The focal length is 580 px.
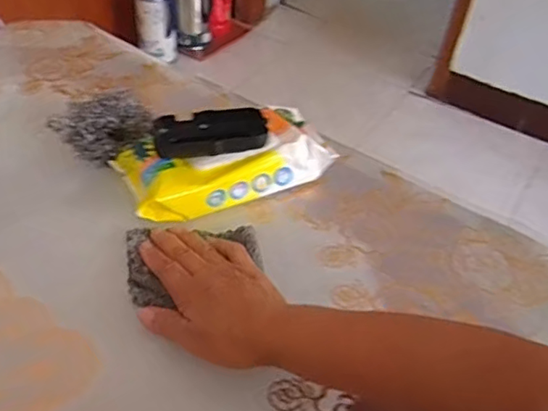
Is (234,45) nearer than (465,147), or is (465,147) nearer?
(465,147)

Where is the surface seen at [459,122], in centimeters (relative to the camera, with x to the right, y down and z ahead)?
(63.5, -28.4, 201.8)

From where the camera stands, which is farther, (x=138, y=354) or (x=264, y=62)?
(x=264, y=62)

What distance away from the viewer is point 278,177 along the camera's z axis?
582mm

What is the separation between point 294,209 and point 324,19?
182.5 centimetres

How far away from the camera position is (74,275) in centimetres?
50.1

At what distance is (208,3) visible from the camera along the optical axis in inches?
80.64

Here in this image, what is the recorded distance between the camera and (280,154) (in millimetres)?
576

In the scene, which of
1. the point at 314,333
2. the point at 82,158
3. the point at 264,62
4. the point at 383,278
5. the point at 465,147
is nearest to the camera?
the point at 314,333

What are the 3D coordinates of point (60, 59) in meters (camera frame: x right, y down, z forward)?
(-0.288, -0.197, 0.765)

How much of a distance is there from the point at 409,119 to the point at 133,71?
149.3cm

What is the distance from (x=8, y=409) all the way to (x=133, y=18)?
1.83 metres

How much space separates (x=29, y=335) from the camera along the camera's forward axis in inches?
18.12

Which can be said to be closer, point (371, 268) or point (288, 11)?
point (371, 268)

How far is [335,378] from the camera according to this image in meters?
0.40

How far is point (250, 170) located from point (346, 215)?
107 millimetres

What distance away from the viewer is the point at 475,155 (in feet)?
6.50

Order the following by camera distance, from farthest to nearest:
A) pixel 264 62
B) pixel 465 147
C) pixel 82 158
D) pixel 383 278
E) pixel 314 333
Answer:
pixel 264 62 → pixel 465 147 → pixel 82 158 → pixel 383 278 → pixel 314 333

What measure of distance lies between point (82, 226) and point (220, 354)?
0.21 meters

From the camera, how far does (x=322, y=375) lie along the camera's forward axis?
40.4cm

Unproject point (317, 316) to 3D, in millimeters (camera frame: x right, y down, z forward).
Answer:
(31, 80, 422)

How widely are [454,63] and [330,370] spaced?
6.355 ft

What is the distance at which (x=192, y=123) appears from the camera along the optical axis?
56.9cm
